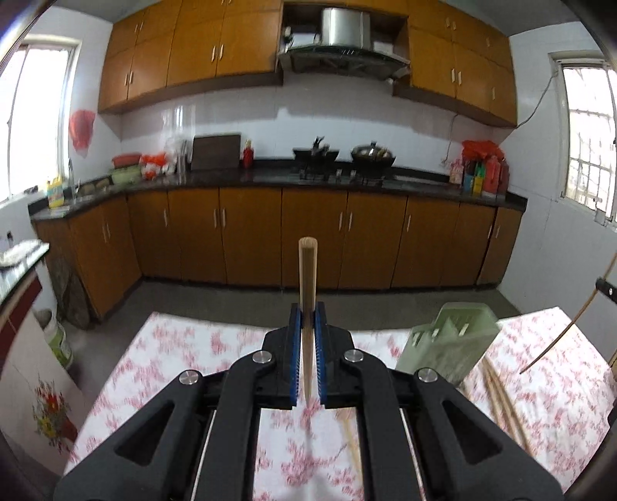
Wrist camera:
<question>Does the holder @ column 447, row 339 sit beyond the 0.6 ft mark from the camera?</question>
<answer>yep</answer>
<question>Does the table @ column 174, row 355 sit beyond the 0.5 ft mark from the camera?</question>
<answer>yep</answer>
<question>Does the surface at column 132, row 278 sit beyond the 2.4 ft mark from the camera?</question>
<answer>yep</answer>
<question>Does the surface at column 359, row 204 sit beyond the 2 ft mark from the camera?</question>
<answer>yep</answer>
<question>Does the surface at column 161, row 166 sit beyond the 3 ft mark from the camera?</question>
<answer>yep</answer>
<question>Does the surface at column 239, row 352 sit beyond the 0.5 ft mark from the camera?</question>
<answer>yep</answer>
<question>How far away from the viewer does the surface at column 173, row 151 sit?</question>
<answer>5.4 ft</answer>
